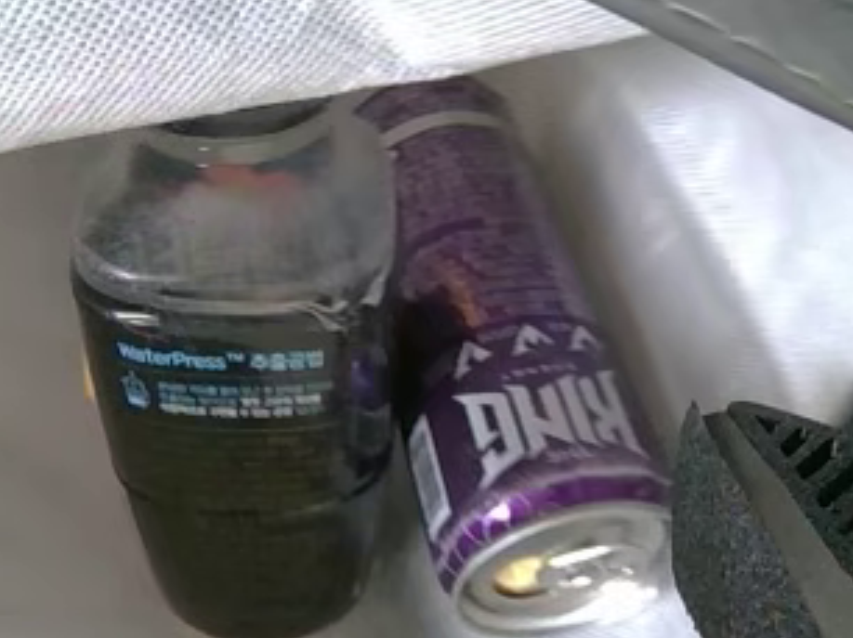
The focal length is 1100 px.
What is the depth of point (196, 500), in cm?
23.7
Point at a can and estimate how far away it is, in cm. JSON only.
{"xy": [544, 494], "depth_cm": 22.2}
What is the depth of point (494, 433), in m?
0.232
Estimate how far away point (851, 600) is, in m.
0.081
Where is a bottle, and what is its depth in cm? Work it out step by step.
Pixel: (235, 232)
Edges: (90, 373), (386, 373)
Span in the image = 386 - 90 = 296 px
Physical span ≈ 6.0 cm
Distance = focal length × physical span / span in the image = 1100 × 6.0 / 296 = 22.3 cm
